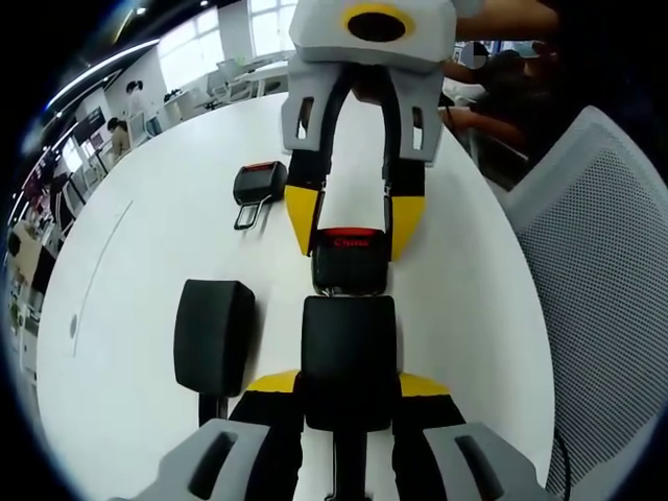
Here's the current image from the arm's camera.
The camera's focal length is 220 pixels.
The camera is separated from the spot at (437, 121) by 105 mm.
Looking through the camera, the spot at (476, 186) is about 221 mm away.
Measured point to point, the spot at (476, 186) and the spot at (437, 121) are 155 mm apart.
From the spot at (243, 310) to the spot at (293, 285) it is 42 mm.
